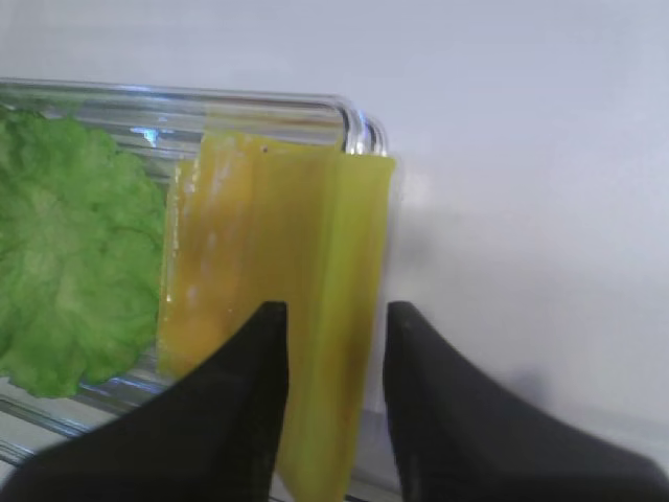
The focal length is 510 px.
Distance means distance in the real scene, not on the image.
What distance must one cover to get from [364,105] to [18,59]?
20.0 centimetres

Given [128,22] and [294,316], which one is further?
[128,22]

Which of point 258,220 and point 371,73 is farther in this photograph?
point 371,73

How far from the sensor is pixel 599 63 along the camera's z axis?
6.89 inches

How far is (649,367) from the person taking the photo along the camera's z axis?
0.171 metres

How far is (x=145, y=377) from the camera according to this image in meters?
0.220

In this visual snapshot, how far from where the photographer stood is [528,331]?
184 mm

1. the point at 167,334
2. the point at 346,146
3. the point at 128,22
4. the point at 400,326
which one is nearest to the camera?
the point at 400,326

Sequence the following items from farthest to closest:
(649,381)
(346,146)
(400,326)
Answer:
(649,381), (346,146), (400,326)

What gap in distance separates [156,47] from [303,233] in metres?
0.149

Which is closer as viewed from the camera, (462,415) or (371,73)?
(462,415)

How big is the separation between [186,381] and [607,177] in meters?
0.155

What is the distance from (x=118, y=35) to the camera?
0.251 meters

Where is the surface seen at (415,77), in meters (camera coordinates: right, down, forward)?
(0.030, -0.061, 0.198)

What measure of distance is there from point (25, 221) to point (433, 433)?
0.710ft

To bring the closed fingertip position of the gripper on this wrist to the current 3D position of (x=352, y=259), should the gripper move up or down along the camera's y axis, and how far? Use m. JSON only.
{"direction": "up", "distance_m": 0.026}

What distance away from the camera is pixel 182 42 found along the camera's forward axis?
0.778 feet

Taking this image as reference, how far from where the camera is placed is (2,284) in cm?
22.6

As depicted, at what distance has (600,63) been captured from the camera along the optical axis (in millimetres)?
175

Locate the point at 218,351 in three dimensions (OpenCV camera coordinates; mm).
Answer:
(-21, 21, 91)

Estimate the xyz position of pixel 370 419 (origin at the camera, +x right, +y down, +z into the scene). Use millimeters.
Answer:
(13, 75, 207)

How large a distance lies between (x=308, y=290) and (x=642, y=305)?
0.113 metres

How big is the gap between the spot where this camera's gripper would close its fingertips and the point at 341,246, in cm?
3.5

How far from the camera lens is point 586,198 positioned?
0.177 meters

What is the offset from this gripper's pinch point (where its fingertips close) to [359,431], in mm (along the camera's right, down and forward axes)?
(9, 47, 89)

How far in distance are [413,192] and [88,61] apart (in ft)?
0.589

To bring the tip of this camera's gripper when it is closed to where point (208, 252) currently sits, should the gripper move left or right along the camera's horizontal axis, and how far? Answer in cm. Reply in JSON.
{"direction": "left", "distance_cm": 4.8}
